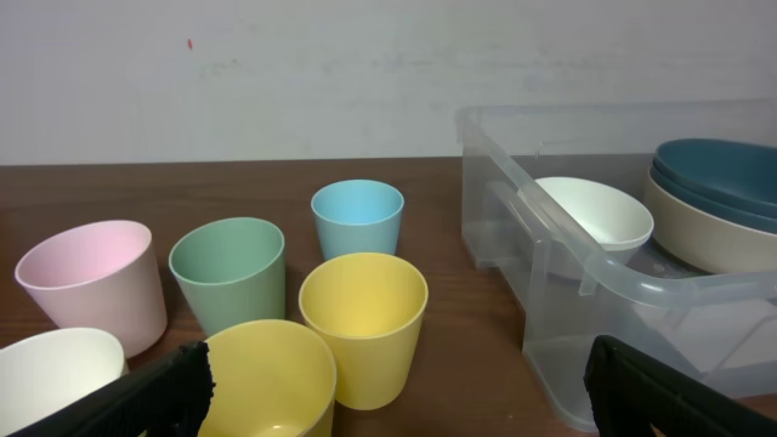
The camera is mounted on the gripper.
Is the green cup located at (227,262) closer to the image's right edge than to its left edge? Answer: no
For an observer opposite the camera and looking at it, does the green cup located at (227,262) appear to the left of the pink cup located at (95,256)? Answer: yes
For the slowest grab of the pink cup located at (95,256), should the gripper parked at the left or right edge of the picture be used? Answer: right
